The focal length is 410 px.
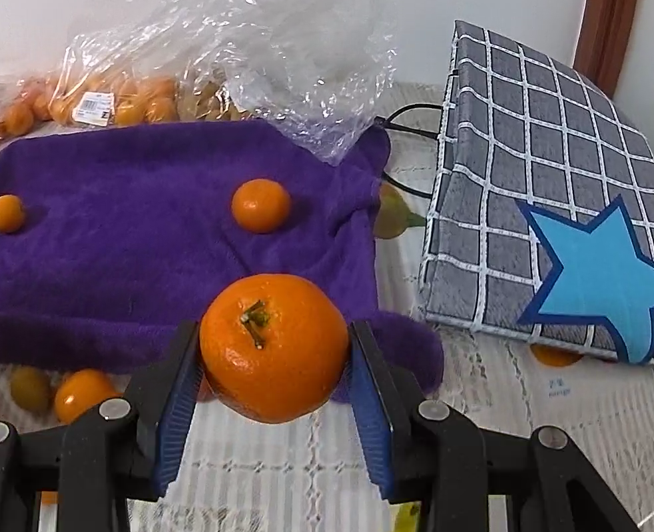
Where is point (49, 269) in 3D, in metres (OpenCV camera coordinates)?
(-0.201, 0.006, 0.252)

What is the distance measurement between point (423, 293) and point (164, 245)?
0.177 m

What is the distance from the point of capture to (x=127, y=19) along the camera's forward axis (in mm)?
365

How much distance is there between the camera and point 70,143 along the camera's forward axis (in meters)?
0.315

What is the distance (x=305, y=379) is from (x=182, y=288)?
17.3 centimetres

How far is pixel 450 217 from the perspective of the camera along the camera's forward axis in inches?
11.24

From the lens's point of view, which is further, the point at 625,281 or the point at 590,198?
the point at 590,198

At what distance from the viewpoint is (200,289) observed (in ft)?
0.823

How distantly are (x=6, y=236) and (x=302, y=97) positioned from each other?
0.922ft

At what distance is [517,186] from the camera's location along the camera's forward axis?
0.301 meters

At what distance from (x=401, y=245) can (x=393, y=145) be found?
0.126 metres

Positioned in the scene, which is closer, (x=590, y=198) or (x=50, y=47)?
(x=590, y=198)

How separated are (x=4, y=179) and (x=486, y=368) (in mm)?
423

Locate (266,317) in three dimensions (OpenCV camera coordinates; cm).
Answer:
(-1.5, 1.3, 10.3)

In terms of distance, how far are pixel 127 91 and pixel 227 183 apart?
6.98 inches

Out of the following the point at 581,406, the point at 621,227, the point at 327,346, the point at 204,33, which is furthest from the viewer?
the point at 204,33

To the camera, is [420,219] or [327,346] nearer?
[327,346]

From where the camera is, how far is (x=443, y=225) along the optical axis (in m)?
0.276

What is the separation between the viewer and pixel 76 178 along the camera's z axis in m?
0.318

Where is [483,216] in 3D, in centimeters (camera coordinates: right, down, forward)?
(11.6, -3.4, 28.8)

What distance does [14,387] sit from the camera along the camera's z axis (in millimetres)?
177

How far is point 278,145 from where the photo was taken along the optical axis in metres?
0.327

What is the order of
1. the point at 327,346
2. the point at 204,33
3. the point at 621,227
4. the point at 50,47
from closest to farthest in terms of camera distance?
the point at 327,346 < the point at 621,227 < the point at 204,33 < the point at 50,47
